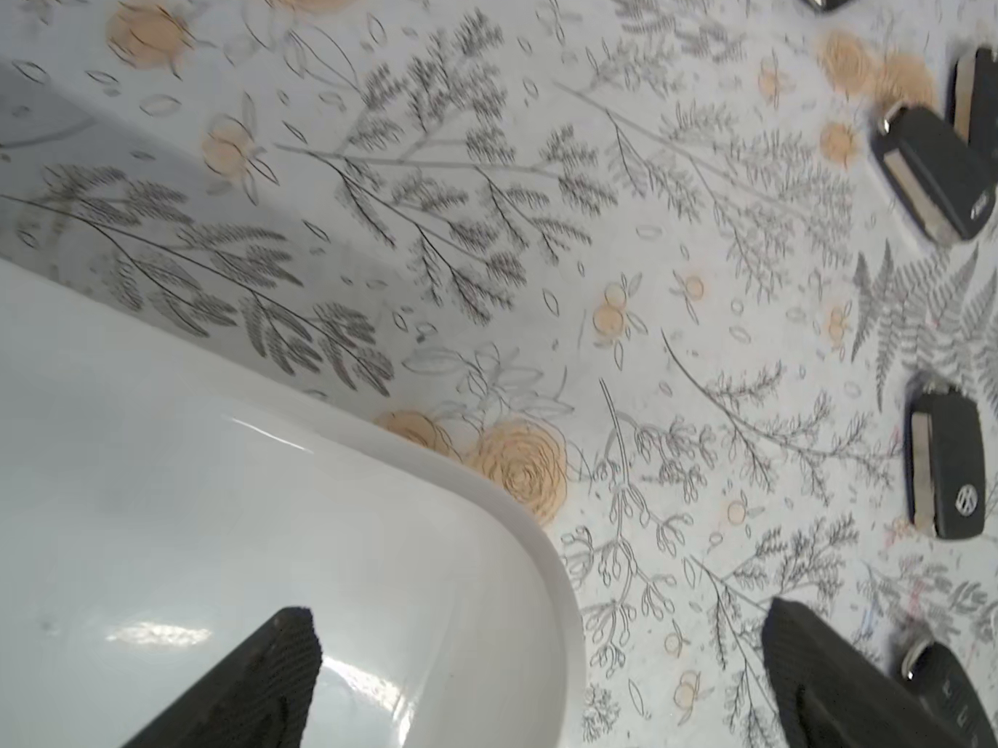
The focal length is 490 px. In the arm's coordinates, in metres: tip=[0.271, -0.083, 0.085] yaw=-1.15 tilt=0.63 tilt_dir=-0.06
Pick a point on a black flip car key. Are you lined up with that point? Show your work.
Black flip car key: pixel (986, 99)
Going straight down, the gripper lands at: (457, 521)
Error right in the picture ≈ 0.263 m
Error up in the picture ≈ 0.179 m
Picture right, in the arm's axes = (cos(yaw), sin(yaw)) = (cos(-1.15), sin(-1.15)) = (0.408, -0.913)
Picture up, in the arm's axes = (-sin(yaw), cos(yaw)) = (0.913, 0.408)
Move = error right × picture right + error up × picture up = 0.263 × (0.408, -0.913) + 0.179 × (0.913, 0.408) = (0.271, -0.167) m
Target = tip + move = (0.271, -0.083) + (0.271, -0.167) = (0.542, -0.250) m
Distance to move = √(0.271² + (-0.167)²) = 0.318 m
Lined up (within 0.02 m)? 0.318 ≥ 0.02, so no
